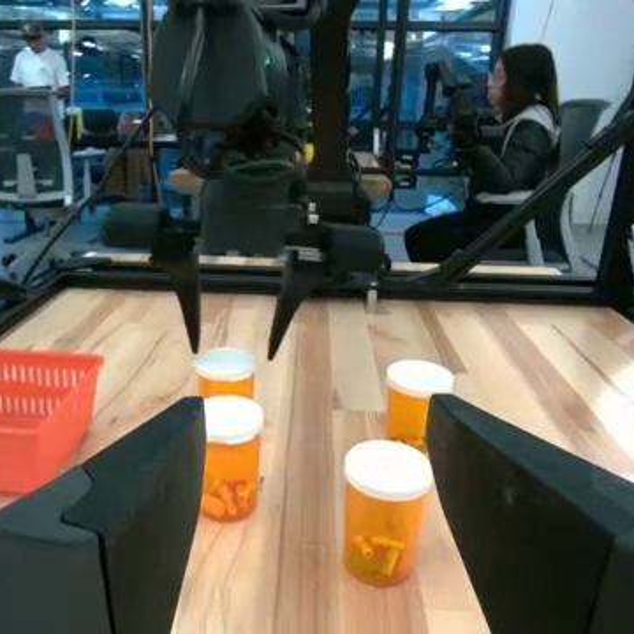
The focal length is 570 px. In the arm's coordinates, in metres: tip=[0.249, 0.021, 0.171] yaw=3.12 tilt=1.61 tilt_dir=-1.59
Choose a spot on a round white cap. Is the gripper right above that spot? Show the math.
Round white cap: pixel (416, 377)
Going straight down, the gripper lands: below the image
Gap right in the image ≈ 0.089 m
Gap up in the image ≈ 0.263 m
Image right, in the arm's axes = (cos(yaw), sin(yaw)) = (cos(3.12), sin(3.12)) = (-1.000, 0.022)
Image up, in the arm's axes = (-sin(yaw), cos(yaw)) = (-0.022, -1.000)
Move = gap right * image right + gap up * image up = 0.089 * (-1.000, 0.022) + 0.263 * (-0.022, -1.000) = (-0.095, -0.261) m
Goal = tip + move = (0.249, 0.021) + (-0.095, -0.261) = (0.154, -0.240) m
Distance to move = sqrt((-0.095)^2 + (-0.261)^2) = 0.278 m
Lined up (within 0.02 m)? 0.278 >= 0.02, so no
